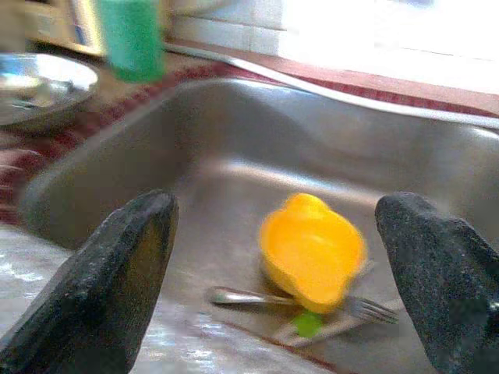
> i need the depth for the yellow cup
0.337 m
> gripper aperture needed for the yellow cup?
0.106 m
